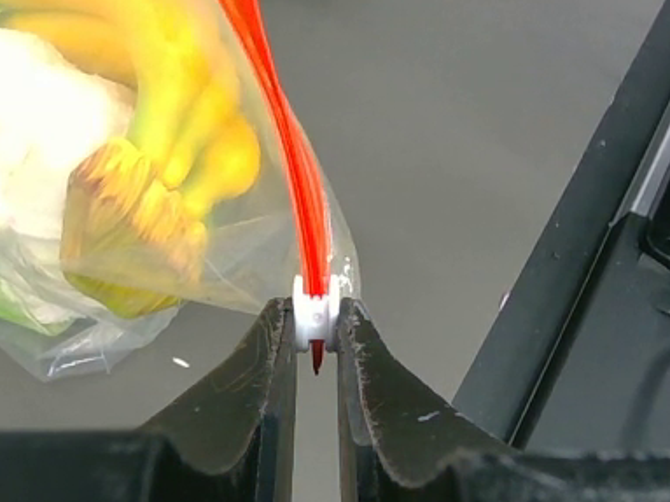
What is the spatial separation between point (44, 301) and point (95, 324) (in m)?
0.03

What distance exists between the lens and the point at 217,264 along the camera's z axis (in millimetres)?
222

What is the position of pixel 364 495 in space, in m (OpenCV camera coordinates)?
(0.003, 0.024, 0.069)

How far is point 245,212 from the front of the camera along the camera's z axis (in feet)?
0.80

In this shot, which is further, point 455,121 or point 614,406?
point 455,121

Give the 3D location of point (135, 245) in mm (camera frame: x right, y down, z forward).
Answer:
(-64, -2, 216)

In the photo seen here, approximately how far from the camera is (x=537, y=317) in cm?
37.9

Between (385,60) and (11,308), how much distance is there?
0.26 metres

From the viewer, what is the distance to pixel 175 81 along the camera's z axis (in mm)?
227

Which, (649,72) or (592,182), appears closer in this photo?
(592,182)

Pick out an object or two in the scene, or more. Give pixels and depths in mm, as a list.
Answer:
- white slider [315,305]: 136 mm

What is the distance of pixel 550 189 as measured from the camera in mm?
409

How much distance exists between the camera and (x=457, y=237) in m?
0.38

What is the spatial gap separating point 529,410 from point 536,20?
0.866ft

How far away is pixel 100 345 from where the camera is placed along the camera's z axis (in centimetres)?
29.5

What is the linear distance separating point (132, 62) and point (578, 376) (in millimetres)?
269

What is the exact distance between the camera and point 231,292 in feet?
0.73

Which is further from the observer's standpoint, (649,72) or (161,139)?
(649,72)
